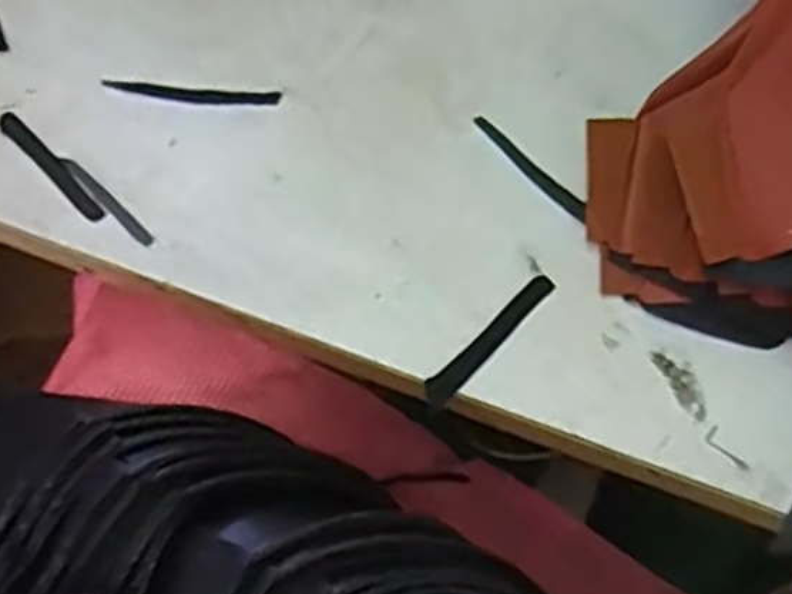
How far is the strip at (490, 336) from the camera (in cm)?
35.7
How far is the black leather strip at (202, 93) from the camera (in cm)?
38.5
